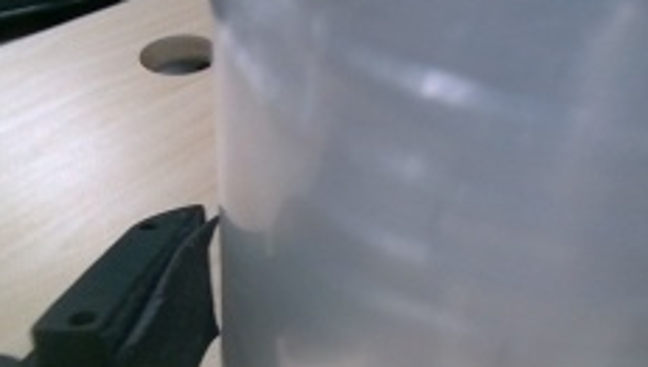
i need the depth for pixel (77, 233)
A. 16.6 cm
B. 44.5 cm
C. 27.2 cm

C

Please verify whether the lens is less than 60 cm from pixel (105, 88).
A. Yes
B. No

A

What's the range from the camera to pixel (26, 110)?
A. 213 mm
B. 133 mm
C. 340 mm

C

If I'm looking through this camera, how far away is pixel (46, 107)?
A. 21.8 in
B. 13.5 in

B

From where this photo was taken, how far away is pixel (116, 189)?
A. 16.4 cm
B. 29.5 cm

B

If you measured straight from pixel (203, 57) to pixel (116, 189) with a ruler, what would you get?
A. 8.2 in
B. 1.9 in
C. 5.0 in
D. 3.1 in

C

